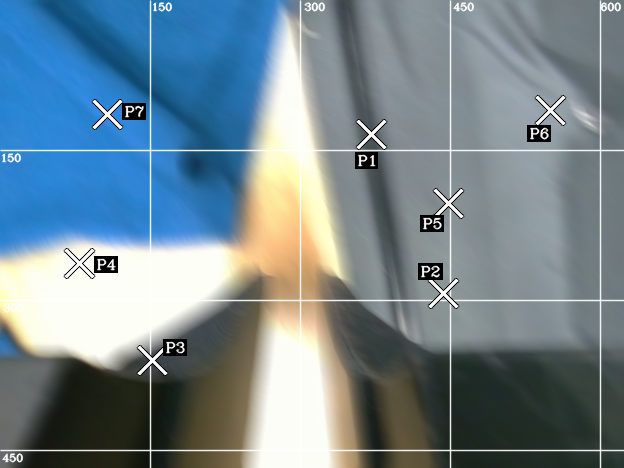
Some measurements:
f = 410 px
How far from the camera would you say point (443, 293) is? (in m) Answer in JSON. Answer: {"value_m": 0.167}
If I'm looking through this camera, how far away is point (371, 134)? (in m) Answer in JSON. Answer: {"value_m": 0.153}
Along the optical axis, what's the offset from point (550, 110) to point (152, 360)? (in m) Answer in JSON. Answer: {"value_m": -0.079}
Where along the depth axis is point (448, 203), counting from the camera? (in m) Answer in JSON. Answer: {"value_m": 0.159}
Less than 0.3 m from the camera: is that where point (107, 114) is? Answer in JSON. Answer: {"value": true}
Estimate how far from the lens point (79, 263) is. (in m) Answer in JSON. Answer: {"value_m": 0.160}
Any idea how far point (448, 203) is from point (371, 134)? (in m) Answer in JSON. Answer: {"value_m": 0.040}
